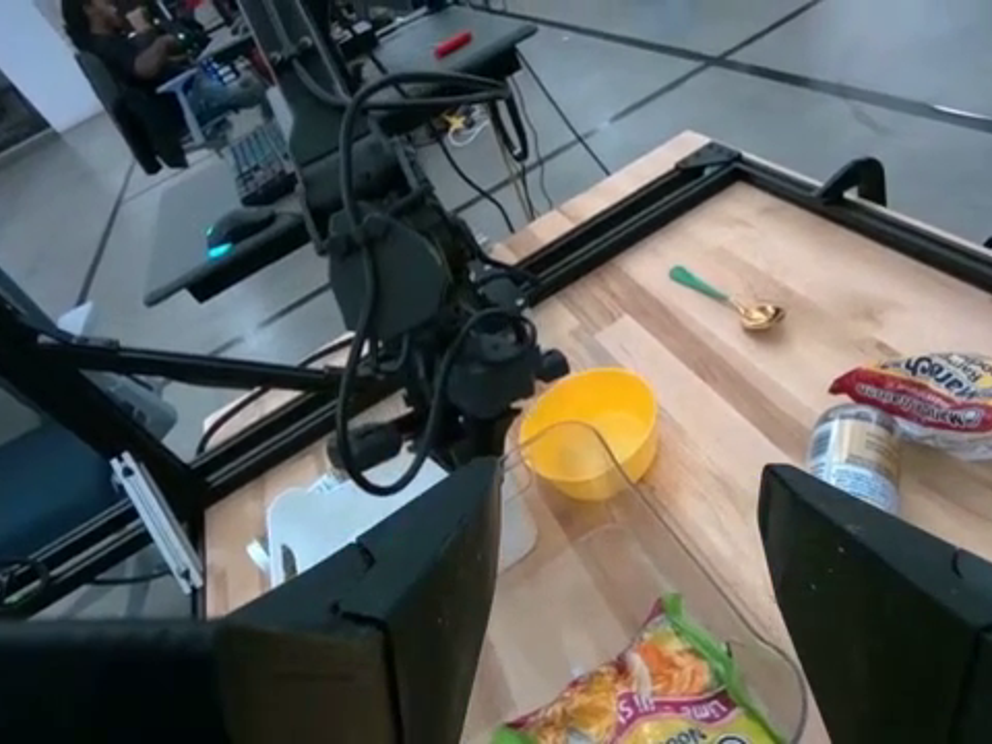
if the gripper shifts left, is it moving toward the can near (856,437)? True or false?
False

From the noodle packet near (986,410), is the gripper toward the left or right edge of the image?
Left

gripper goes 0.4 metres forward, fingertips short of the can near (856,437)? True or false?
False

